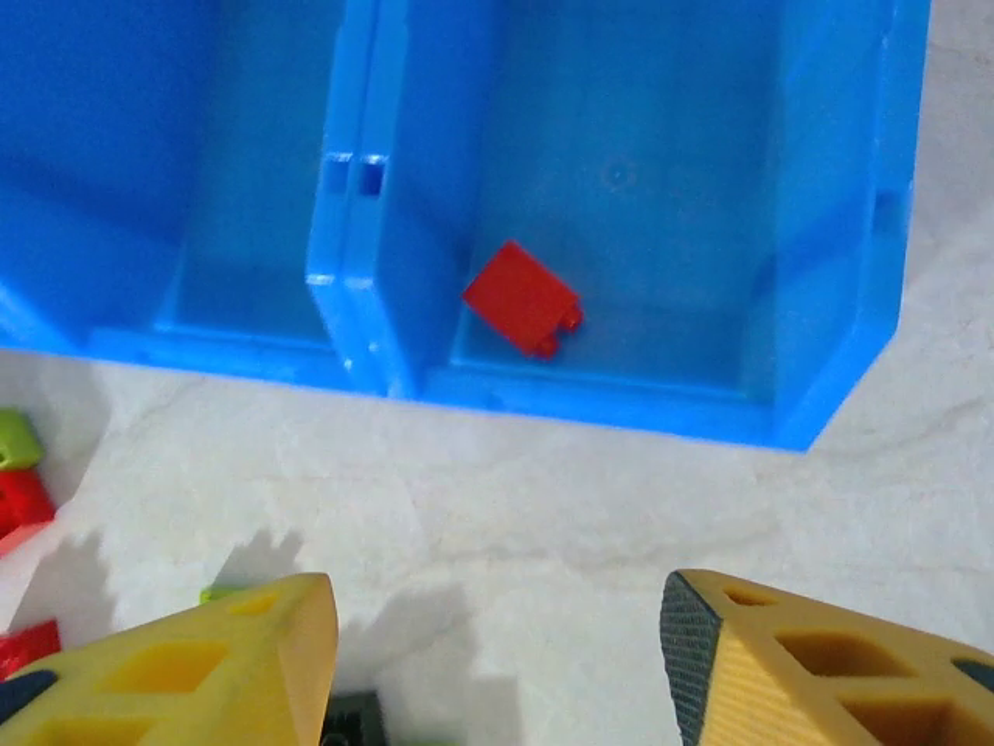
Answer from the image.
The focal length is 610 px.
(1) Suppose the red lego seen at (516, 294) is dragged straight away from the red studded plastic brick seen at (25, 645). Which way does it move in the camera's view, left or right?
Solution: right
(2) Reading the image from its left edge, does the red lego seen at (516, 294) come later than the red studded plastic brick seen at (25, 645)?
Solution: yes
